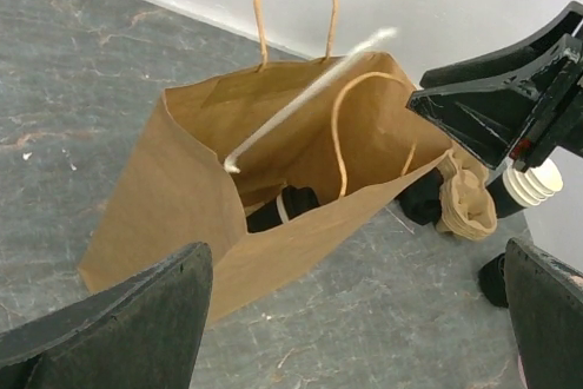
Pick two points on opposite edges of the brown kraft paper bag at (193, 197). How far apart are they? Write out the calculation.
Physical size ≈ 38.0 cm
Opposite edges: (87, 284), (373, 53)
Size in pixels = √((373 - 87)² + (284 - 53)²) = 368 px
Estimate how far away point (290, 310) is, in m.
0.663
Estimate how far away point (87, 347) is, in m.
0.082
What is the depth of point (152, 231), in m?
0.411
